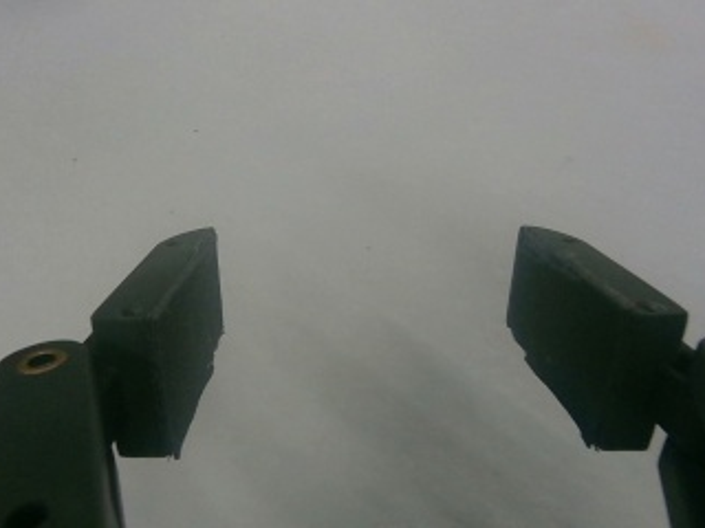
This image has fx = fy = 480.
Please report the distance between the lens and the point at (x=214, y=399).
a) 22.0 cm b) 7.2 cm c) 12.6 cm
=> c
Please report the distance between the lens and the point at (x=106, y=344).
a) 10.2 cm b) 15.3 cm c) 6.7 cm
=> c
Please report the distance between the lens and the point at (x=263, y=64).
a) 20.5 cm b) 96.0 cm c) 44.4 cm
=> a
Please report the distance between the lens and the point at (x=580, y=64).
a) 21.0 cm b) 13.1 cm c) 54.3 cm d) 33.8 cm
=> a
Please report the distance between the lens and the point at (x=470, y=397).
a) 12.8 cm b) 6.7 cm
=> a
Please report the distance between the lens and the point at (x=25, y=25).
a) 11.3 cm b) 22.0 cm
=> b
how far is it the point at (x=470, y=397) to the point at (x=25, y=25)
a) 25.6 cm b) 12.1 cm c) 5.7 cm d) 2.7 cm
=> a
